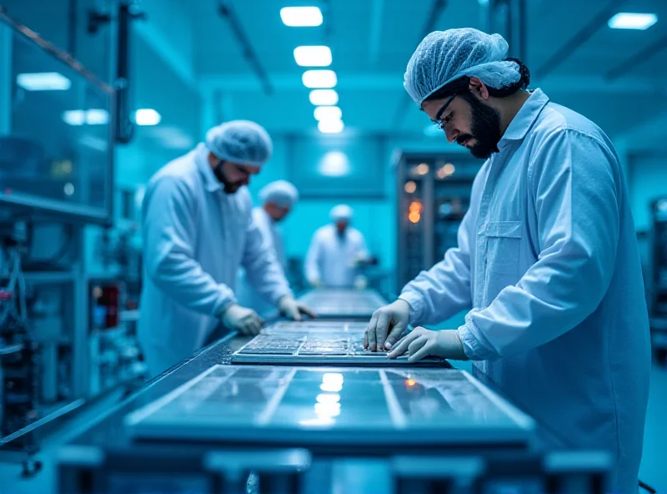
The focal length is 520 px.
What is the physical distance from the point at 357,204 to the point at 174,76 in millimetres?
4034

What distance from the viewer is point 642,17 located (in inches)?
184

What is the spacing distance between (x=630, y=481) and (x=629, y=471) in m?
0.03

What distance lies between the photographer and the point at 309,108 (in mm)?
7535

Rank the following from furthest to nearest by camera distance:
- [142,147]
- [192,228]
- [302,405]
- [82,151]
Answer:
[142,147] → [82,151] → [192,228] → [302,405]

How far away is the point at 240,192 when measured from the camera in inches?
86.1

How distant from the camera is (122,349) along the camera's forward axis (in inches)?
157

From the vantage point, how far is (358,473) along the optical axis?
0.57m

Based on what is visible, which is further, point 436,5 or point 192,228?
point 436,5

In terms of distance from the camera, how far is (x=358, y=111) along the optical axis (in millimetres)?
7660

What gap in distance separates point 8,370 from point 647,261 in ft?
20.6

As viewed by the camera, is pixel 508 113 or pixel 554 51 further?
pixel 554 51

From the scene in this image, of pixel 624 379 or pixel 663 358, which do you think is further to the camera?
pixel 663 358

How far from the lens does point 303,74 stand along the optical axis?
20.1 ft

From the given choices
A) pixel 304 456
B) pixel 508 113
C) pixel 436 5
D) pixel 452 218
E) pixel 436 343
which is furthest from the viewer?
pixel 452 218

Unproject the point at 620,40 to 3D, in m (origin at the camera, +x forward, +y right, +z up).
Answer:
(5.36, 2.96, 2.12)

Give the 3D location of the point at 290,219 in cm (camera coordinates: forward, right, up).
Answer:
(904, -75, 47)

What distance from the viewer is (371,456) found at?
0.57 meters

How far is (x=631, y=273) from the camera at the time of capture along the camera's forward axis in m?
1.01

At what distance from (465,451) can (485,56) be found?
827 millimetres

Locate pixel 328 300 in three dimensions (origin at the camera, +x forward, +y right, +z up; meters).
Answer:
(2.62, -0.03, -0.27)

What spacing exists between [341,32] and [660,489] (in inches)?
184

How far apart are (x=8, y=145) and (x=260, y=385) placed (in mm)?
2310
